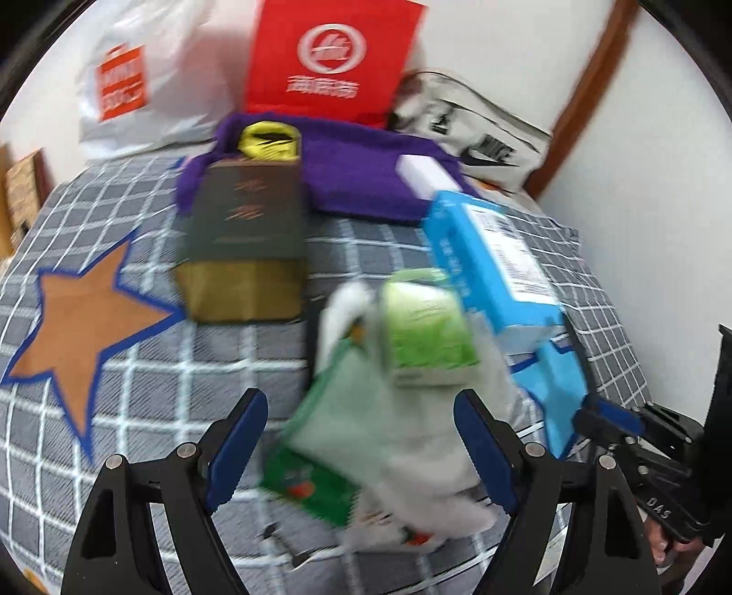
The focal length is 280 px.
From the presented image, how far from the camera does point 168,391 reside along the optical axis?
136 mm

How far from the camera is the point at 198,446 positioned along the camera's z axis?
2.73 inches

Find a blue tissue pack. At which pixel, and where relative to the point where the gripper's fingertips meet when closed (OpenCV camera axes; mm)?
(494,270), offset (102, -71, 66)

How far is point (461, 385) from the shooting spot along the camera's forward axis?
168mm

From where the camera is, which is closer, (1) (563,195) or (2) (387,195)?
(2) (387,195)

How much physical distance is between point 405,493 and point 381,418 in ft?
0.147

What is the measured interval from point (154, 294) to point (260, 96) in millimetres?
337

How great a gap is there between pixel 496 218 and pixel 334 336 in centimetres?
20.3

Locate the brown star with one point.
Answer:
(77,338)

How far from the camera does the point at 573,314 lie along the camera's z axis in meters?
0.296

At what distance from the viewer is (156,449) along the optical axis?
115mm

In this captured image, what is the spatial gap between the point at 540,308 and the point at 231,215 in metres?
0.229

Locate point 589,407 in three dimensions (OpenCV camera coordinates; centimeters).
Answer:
(16.4, 6.4, 14.5)

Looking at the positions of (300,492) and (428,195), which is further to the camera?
(428,195)

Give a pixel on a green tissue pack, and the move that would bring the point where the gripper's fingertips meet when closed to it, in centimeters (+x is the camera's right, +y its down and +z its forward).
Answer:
(422, 338), offset (3.6, -2.3, 3.2)

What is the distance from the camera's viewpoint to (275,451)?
0.138 metres

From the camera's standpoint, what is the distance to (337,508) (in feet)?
0.406

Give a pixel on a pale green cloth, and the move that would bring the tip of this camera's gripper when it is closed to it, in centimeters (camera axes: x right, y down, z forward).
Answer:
(347,403), offset (-0.7, 1.0, 1.3)

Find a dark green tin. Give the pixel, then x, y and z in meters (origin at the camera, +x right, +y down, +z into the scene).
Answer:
(242, 247), at (-0.062, -0.037, 0.134)

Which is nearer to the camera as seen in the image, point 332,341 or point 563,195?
point 332,341

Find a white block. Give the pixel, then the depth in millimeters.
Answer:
[425,174], 318 millimeters

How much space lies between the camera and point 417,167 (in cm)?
32.3

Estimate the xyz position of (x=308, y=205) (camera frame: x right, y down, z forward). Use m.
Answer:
(-0.049, -0.104, 0.242)
